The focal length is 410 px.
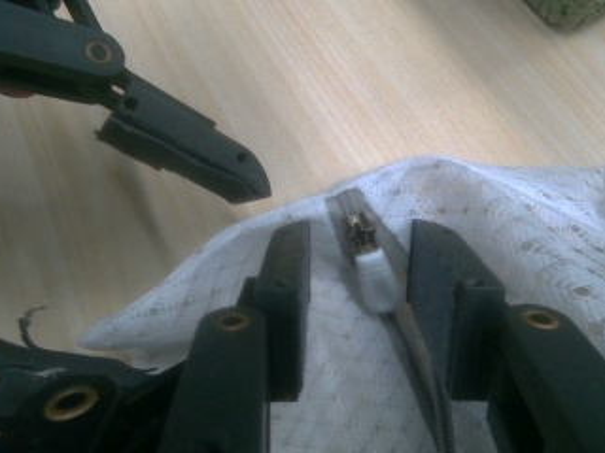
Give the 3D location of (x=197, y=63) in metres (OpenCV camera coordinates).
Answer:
(-0.038, -0.060, 0.152)

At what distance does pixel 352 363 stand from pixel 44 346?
9.2 cm

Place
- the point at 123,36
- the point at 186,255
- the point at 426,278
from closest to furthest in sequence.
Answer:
the point at 426,278 → the point at 186,255 → the point at 123,36

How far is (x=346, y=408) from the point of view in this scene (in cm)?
9.7

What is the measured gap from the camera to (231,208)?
5.25 inches

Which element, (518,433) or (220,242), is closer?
(518,433)

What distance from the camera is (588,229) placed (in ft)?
0.310

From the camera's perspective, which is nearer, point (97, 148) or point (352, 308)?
point (352, 308)

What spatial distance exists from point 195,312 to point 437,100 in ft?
0.345

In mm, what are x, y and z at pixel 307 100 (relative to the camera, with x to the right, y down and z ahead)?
(2, -44, 144)

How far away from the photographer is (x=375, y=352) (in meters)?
0.096

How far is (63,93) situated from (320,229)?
63mm

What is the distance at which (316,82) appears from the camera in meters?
0.146

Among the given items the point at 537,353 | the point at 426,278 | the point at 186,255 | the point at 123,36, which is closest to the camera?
the point at 537,353

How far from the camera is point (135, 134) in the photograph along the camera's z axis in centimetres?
9.3

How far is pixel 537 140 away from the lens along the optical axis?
13.3 cm

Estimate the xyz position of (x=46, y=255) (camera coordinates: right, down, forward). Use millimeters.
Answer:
(-81, 9, 134)

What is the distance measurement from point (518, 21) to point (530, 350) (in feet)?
0.456

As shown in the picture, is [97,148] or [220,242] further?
[97,148]

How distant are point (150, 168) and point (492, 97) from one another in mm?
120

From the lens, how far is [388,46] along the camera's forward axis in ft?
0.487

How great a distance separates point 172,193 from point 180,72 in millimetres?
48

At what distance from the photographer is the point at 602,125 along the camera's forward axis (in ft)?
0.435
